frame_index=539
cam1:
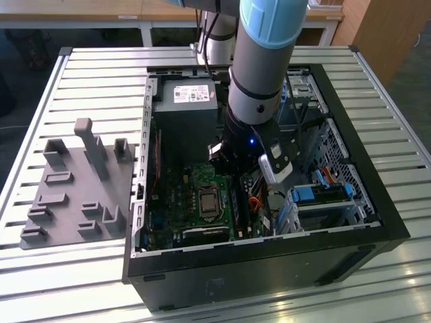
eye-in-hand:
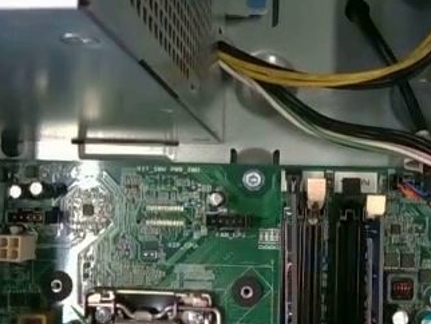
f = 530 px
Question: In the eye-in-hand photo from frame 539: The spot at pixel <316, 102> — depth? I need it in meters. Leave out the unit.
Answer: 0.208

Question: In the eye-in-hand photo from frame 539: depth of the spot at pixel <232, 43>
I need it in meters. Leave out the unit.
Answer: 0.219

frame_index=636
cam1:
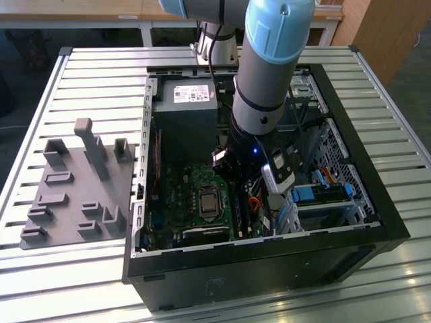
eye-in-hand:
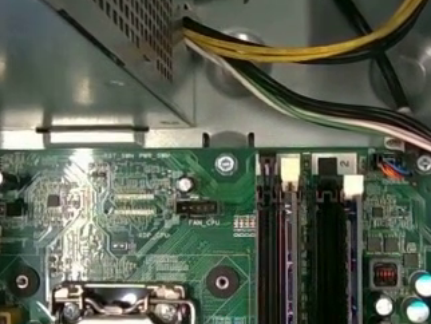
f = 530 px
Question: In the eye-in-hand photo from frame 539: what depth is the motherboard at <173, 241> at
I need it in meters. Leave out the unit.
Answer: 0.208

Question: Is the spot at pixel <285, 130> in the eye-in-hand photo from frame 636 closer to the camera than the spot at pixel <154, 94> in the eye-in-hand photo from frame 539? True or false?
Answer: false

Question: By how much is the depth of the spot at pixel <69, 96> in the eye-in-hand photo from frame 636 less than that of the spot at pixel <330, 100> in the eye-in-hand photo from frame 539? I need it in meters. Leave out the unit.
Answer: 0.055

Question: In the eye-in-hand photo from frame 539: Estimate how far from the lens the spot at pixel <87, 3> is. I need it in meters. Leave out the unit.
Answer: 0.071

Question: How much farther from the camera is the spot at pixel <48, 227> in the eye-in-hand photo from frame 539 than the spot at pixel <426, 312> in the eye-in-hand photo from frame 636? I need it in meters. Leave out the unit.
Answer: 0.039

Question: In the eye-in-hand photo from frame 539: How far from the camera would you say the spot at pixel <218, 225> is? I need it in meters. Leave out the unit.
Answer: 0.202

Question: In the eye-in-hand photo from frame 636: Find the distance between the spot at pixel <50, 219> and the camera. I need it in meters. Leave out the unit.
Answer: 0.203

